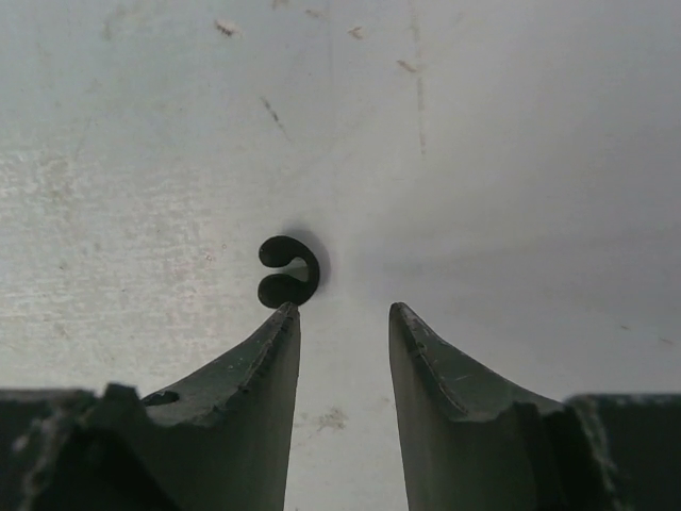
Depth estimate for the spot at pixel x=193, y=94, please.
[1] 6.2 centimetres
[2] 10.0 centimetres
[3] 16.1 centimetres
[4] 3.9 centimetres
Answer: 3
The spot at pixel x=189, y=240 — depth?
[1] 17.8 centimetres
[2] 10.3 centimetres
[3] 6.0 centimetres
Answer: 1
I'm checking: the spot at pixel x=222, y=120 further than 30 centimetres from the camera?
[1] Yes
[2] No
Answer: 2
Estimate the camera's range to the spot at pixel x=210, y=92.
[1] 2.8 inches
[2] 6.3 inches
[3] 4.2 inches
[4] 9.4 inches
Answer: 2
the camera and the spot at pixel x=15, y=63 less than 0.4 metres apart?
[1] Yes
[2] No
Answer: 1
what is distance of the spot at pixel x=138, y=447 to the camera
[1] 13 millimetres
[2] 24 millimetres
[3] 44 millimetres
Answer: 3
